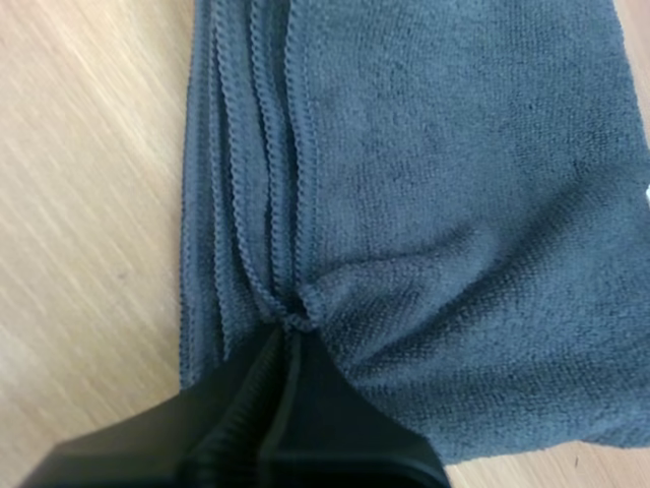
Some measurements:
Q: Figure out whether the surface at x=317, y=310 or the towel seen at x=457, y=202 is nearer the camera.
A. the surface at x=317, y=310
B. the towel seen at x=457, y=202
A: A. the surface at x=317, y=310
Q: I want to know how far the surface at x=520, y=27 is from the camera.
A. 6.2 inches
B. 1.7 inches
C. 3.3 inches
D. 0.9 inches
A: A. 6.2 inches
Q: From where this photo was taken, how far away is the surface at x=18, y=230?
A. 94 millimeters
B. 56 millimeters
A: A. 94 millimeters
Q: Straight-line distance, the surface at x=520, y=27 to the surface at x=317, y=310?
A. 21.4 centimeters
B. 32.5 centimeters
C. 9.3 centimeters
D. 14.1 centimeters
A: D. 14.1 centimeters
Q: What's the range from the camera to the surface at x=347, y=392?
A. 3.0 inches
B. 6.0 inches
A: A. 3.0 inches
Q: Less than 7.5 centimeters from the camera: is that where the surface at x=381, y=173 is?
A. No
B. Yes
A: A. No
